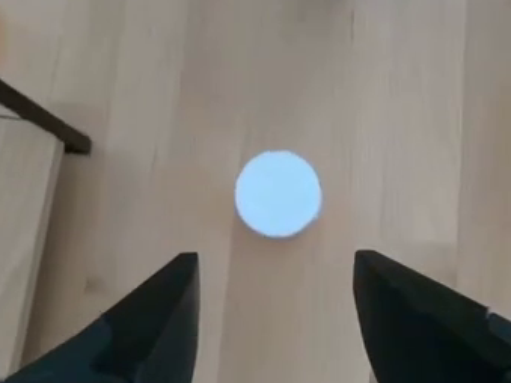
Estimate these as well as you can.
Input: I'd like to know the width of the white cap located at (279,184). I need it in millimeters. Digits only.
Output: 44
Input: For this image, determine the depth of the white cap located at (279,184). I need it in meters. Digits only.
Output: 0.253
